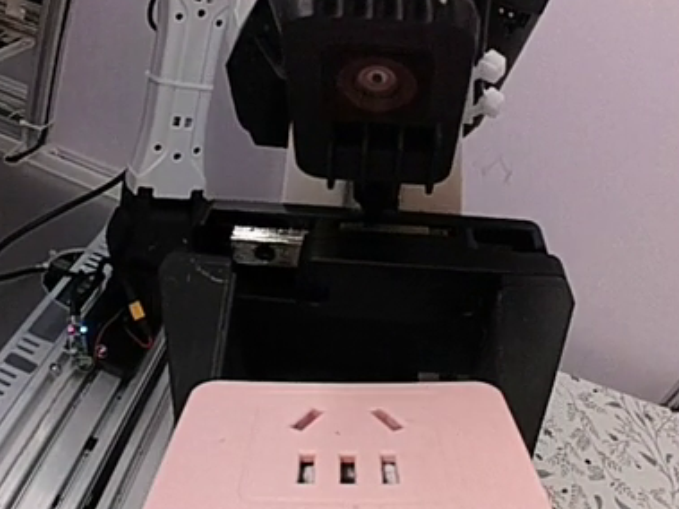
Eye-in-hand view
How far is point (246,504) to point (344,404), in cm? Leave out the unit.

3

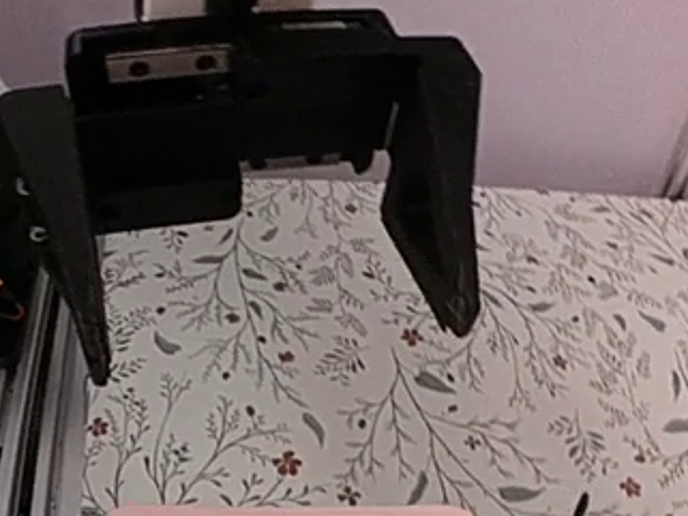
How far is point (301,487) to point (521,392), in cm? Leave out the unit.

20

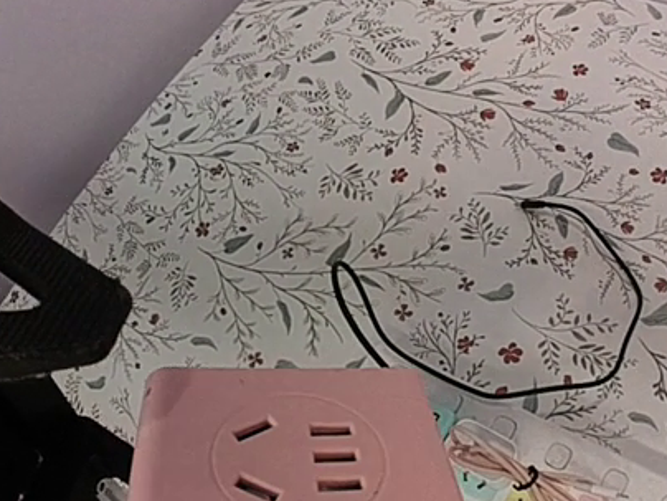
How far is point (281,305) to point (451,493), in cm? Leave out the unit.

41

